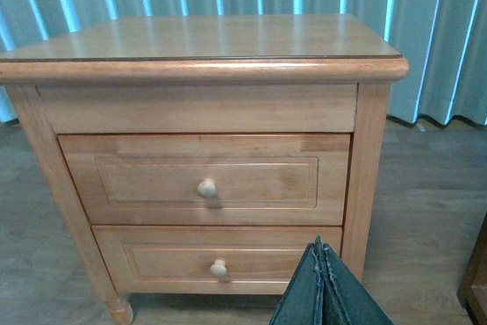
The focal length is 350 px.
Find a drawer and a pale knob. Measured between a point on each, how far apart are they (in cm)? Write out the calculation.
Drawer: pixel (285, 178), depth: about 46.4 cm
Pale knob: pixel (219, 270), depth: about 53.7 cm
Gap in the image plane: about 17.4 cm
Depth gap = 53.7 - 46.4 = 7.3 cm
Distance = sqrt(gap in the image plane^2 + depth gap^2) = sqrt(17.4^2 + 7.3^2) = 18.9 cm
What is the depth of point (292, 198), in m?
0.480
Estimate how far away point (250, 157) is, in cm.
44.9
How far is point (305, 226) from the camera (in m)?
0.508
